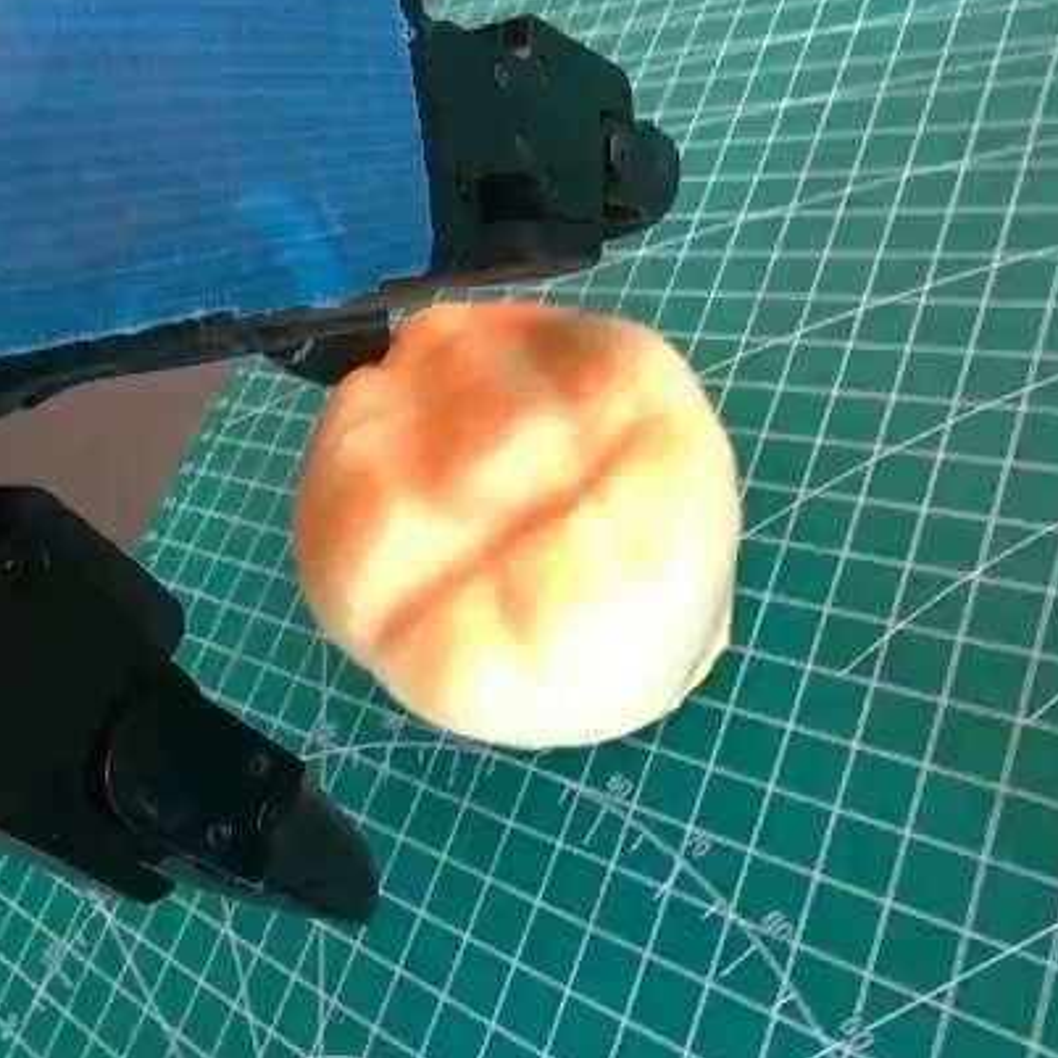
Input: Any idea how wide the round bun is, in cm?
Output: 6.8 centimetres.
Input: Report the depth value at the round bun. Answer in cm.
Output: 14.8 centimetres.
